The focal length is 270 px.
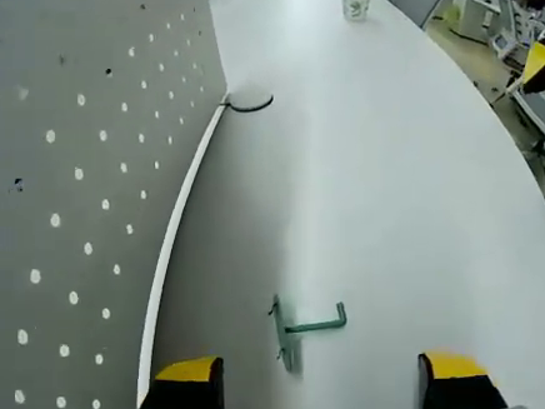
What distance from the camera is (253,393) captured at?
125 mm

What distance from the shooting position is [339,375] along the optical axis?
4.88 inches

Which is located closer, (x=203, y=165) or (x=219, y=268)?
(x=219, y=268)

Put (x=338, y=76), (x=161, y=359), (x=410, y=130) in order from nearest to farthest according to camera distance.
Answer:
(x=161, y=359), (x=410, y=130), (x=338, y=76)

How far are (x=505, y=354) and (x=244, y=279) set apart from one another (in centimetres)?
19.1

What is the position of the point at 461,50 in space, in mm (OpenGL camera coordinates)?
(2169, 2018, -2224)

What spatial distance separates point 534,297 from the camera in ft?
0.386

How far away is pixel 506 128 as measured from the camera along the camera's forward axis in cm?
130.5

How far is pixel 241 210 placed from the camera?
0.202 m

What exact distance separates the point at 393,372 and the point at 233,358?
97 mm

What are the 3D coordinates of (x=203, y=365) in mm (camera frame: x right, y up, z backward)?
(-32, -65, -92)

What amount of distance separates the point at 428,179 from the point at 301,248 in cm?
12.5

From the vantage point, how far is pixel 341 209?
0.190 m

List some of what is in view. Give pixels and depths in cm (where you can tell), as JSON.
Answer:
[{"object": "board", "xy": [53, 179]}, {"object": "hook", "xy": [305, 328], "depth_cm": 13.8}, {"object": "tabletop", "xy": [415, 179], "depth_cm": 19.8}]

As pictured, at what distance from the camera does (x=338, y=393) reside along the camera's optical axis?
4.64 inches

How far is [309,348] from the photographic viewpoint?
0.137 m
